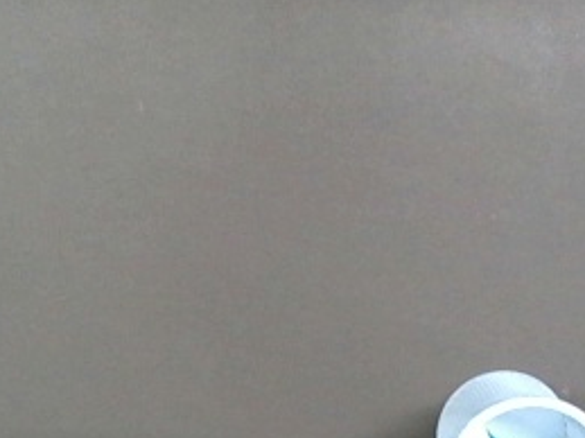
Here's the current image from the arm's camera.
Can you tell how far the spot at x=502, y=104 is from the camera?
52.3 cm.
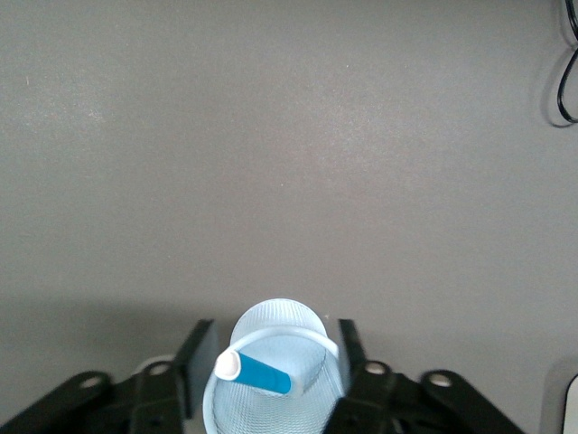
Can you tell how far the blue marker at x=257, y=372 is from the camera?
19.5 cm.
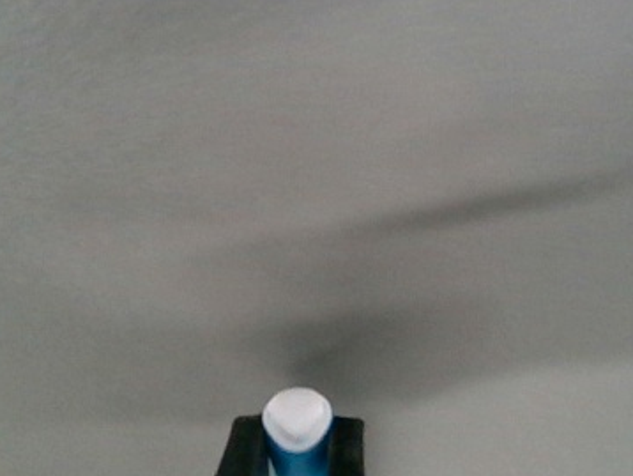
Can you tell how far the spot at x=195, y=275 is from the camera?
14.1 cm.
